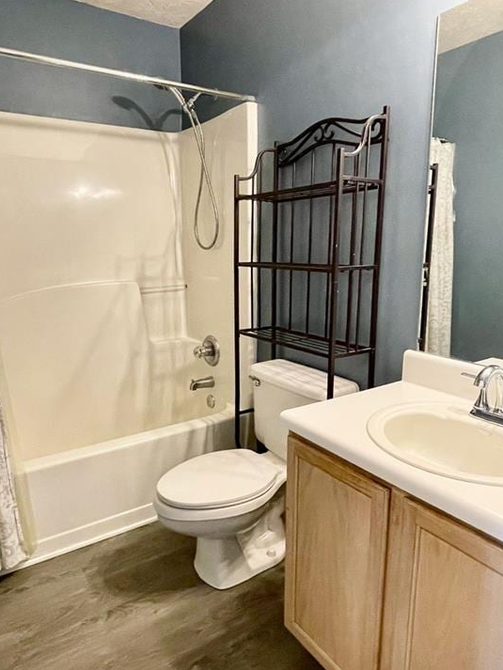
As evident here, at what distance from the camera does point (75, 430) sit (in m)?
2.38

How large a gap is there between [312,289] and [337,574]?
1078 mm

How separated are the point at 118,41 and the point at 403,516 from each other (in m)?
2.59

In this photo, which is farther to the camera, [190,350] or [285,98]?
[190,350]

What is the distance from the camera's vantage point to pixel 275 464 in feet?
5.91

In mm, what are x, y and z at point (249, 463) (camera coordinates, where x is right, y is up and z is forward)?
(-7, -494, 1779)

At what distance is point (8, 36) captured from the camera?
7.03 feet

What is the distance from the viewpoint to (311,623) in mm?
1271

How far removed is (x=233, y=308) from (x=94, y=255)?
818 mm

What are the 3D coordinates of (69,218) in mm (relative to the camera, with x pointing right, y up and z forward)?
(-932, 596, 2375)

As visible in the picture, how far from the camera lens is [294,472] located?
126cm

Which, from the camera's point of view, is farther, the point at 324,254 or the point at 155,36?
the point at 155,36

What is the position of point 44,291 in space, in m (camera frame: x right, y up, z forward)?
(-1.03, 0.21, 2.30)

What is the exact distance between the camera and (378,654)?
1.06m

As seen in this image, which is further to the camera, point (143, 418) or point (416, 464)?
point (143, 418)

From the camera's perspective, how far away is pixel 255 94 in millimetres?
2068

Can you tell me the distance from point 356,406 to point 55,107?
82.3 inches

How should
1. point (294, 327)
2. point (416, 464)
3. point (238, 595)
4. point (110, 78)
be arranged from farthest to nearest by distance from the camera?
point (110, 78) > point (294, 327) > point (238, 595) > point (416, 464)

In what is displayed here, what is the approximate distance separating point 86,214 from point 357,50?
4.98ft

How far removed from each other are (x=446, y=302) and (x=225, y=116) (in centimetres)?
142

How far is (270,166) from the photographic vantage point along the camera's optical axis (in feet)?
6.70

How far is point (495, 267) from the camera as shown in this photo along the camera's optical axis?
129 cm

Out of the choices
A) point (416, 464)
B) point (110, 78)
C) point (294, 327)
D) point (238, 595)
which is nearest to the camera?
point (416, 464)
